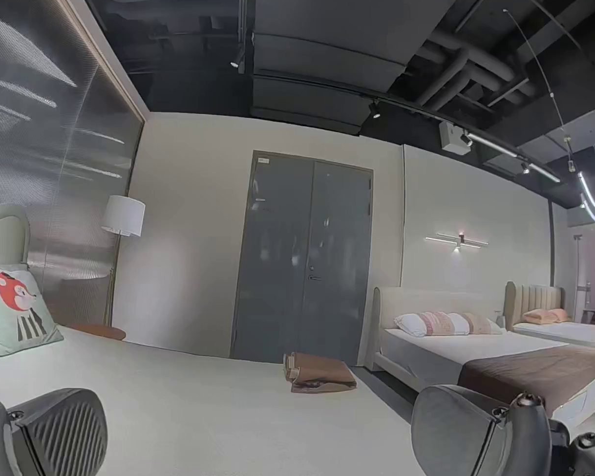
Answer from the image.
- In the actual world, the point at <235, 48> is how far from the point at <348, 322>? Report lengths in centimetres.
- Roughly 365.3 centimetres in a straight line.
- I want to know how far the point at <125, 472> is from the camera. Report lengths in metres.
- Looks like 0.341 metres.
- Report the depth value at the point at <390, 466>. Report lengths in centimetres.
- 50.8 centimetres or so.
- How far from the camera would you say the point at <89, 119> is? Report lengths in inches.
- Depth: 69.8 inches.
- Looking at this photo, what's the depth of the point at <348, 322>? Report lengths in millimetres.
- 3041 millimetres.
